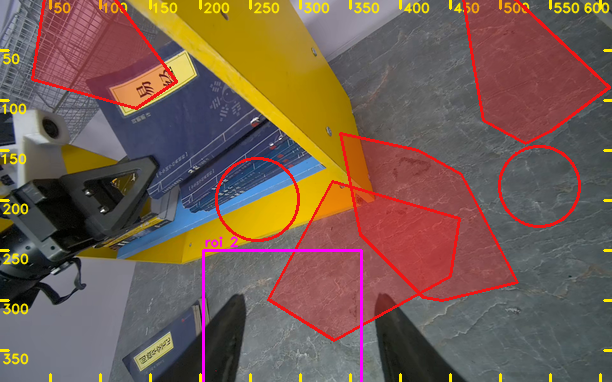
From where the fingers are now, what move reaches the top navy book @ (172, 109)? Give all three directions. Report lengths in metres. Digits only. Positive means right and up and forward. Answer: [-0.145, 0.051, 0.181]
